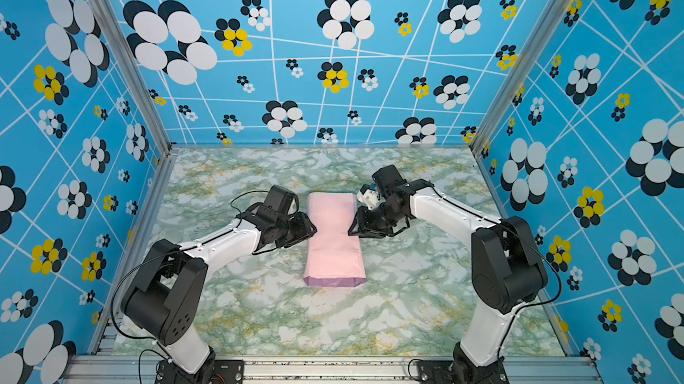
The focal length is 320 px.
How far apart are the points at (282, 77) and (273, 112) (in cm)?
14.5
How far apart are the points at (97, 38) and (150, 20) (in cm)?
14.6
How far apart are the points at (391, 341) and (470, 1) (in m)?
0.906
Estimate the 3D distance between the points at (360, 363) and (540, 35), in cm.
99.7
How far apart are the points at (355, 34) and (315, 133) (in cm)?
39.8
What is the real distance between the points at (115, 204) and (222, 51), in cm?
55.6
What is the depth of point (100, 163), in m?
0.888
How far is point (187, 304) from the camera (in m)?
0.469
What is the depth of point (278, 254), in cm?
95.3
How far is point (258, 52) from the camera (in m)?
0.979
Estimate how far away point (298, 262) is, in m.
0.938
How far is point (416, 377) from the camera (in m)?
0.765
